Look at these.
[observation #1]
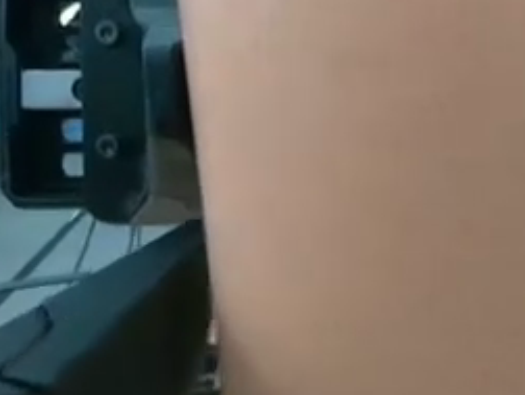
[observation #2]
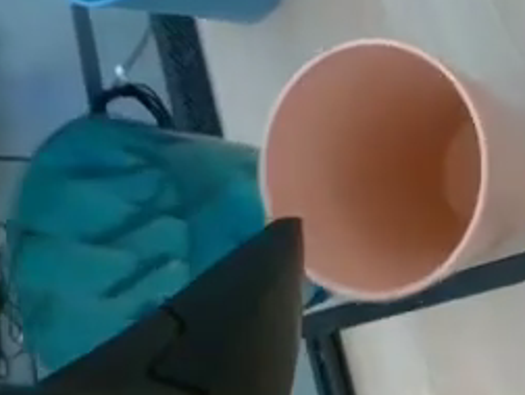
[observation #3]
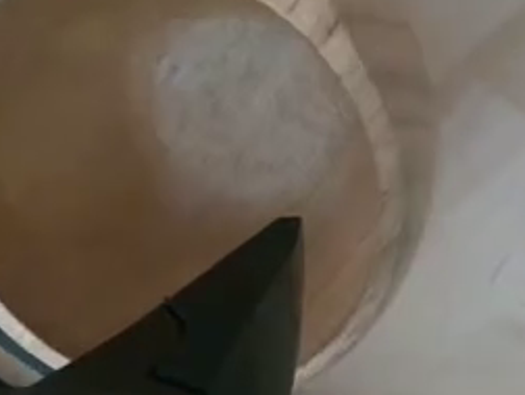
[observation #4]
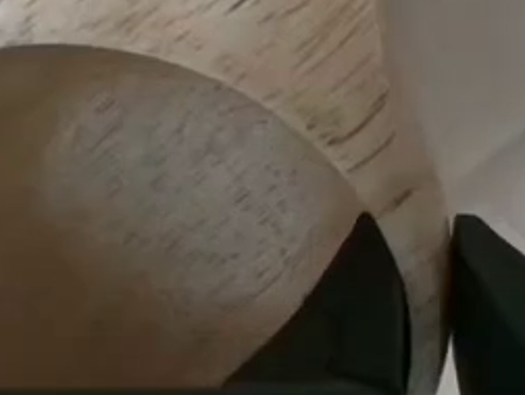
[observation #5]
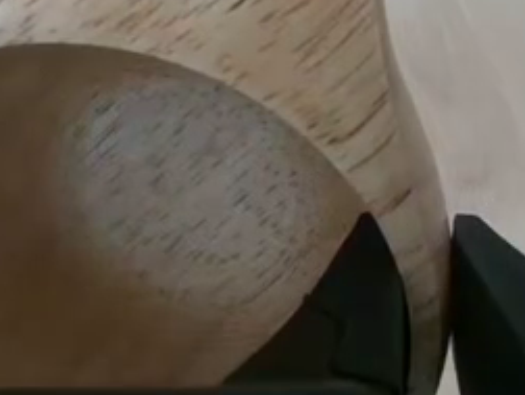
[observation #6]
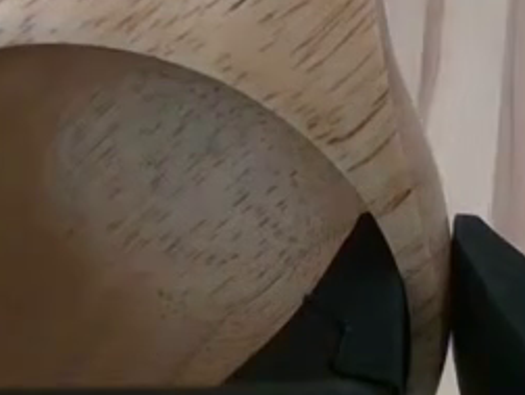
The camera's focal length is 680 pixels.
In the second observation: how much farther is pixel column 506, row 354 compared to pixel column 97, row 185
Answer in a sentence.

I'd say 0.204 metres.

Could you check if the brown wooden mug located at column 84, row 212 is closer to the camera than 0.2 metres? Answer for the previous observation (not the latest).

Yes.

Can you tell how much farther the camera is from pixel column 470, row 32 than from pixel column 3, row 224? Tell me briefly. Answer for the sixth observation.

Estimated 0.251 metres.

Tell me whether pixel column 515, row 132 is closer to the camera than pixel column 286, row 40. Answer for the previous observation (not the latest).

No.

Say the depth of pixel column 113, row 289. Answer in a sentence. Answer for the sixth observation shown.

It's about 0.127 metres away.

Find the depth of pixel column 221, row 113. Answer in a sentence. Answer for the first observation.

It's roughly 0.073 metres from the lens.

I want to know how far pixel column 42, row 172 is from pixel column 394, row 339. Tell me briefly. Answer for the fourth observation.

Roughly 0.073 metres.

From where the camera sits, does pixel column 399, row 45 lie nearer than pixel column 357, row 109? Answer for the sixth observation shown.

No.

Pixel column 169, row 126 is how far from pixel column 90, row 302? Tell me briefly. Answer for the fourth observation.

roughly 0.036 metres

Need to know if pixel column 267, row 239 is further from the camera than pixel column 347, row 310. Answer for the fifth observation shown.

Yes.

